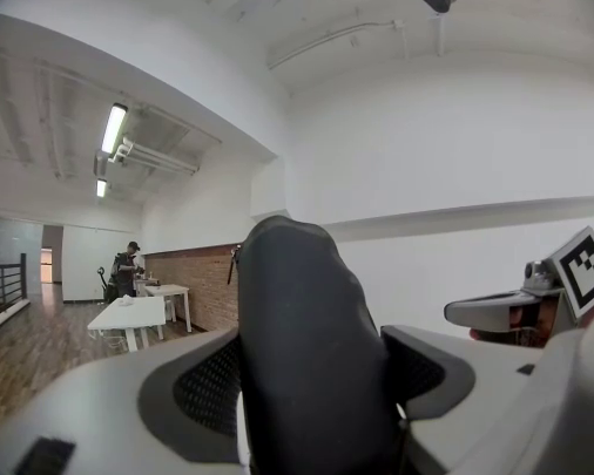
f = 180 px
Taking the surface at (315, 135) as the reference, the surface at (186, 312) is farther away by 81 centimeters.
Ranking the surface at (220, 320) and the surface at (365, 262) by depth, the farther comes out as the surface at (220, 320).
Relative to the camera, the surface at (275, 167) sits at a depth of 150 centimeters.
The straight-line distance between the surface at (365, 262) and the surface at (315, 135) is 122 centimeters.
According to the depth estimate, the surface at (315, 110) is 153 centimeters from the camera.
